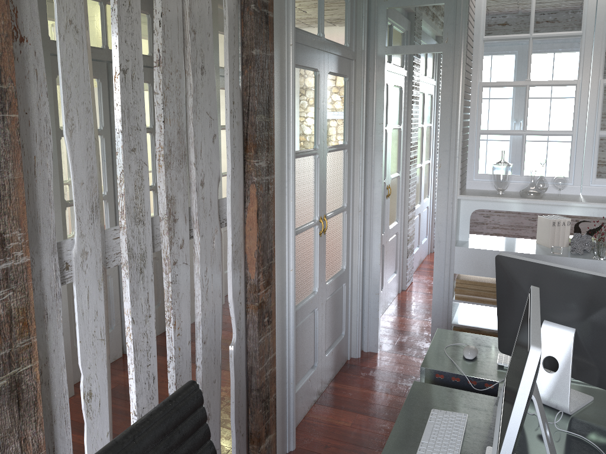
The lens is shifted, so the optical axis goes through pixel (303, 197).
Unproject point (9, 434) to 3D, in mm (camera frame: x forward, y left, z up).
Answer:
(1203, 675, -544)

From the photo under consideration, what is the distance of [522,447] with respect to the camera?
1.58 meters

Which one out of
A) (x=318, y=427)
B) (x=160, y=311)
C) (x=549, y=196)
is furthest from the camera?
(x=160, y=311)

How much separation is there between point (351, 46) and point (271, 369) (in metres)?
2.06

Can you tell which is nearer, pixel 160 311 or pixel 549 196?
pixel 549 196

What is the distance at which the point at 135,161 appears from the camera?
1598 millimetres

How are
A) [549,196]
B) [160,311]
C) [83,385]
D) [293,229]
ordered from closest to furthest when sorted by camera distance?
[83,385] → [293,229] → [549,196] → [160,311]

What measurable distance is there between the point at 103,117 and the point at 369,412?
2515 mm

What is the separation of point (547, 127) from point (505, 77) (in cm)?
44

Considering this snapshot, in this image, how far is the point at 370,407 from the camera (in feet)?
10.3

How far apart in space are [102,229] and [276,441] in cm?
161

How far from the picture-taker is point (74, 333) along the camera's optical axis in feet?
11.1

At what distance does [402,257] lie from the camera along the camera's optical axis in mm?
5138

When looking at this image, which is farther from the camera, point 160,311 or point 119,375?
point 160,311

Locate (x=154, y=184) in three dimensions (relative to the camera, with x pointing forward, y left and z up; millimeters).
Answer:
(4002, 1132, 99)

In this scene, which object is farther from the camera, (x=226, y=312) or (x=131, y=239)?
(x=226, y=312)

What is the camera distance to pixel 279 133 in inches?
94.1

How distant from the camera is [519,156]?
361 centimetres

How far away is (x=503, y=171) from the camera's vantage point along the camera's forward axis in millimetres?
3441

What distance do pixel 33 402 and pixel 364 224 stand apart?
2.73m

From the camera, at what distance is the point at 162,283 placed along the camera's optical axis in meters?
4.16

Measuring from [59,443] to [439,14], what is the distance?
312 cm

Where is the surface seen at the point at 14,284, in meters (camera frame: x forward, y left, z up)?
(1.19, 0.66, -0.20)
